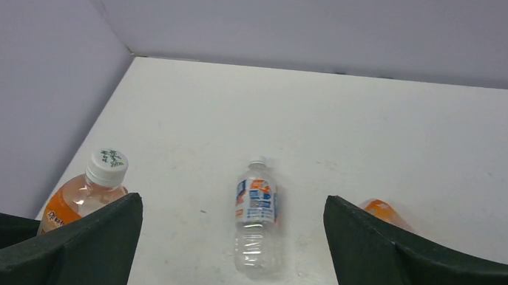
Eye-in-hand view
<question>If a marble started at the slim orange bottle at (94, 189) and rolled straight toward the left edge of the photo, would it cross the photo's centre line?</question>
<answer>No</answer>
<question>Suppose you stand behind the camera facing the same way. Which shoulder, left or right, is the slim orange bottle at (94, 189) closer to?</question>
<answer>Left</answer>
